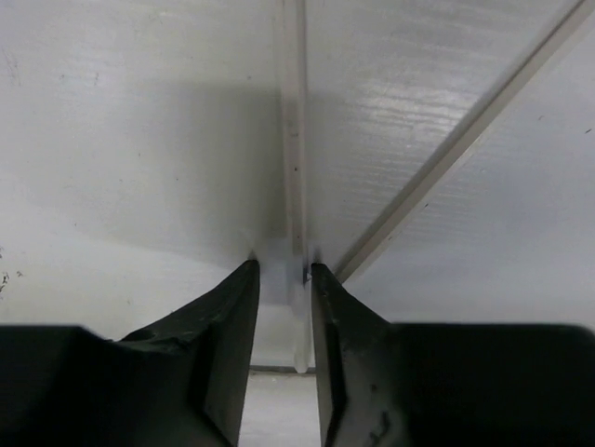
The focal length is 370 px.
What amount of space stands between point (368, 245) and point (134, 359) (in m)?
0.111

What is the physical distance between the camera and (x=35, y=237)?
0.441 feet

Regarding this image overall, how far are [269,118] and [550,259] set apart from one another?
0.440ft

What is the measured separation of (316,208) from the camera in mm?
130

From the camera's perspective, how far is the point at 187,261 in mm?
147

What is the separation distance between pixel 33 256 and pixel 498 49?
173mm

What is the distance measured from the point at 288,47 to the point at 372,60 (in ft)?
0.073

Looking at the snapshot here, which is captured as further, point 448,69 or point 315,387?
point 315,387

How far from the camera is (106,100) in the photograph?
10.0 centimetres

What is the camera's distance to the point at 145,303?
16.5cm

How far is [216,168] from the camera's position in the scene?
0.117 metres

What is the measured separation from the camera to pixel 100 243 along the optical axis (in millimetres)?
138

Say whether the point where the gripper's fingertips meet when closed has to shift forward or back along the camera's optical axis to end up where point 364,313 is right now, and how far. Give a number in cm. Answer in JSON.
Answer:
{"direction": "back", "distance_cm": 6.0}

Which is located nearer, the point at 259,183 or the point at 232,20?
the point at 232,20

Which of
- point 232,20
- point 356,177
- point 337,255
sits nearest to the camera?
point 232,20

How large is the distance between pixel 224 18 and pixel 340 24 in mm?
28

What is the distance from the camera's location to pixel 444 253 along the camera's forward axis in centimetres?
14.9

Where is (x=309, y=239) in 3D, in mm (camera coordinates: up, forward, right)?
(-5, 141, 4)

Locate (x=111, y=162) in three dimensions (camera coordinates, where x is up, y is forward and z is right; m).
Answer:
(0.020, 0.114, -0.058)

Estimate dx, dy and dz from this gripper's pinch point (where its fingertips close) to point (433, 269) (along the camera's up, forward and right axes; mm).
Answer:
(-2, 7, 64)

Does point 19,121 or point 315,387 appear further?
point 315,387

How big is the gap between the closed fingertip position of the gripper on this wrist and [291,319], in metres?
0.041

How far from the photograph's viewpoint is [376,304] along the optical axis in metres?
0.172

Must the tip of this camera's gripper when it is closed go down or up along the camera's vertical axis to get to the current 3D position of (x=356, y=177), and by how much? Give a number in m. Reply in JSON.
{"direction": "up", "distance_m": 0.033}

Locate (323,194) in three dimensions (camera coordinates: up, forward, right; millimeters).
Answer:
(11, 126, 9)

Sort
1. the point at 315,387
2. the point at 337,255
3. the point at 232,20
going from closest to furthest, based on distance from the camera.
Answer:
1. the point at 232,20
2. the point at 337,255
3. the point at 315,387

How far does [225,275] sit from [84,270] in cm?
5.7
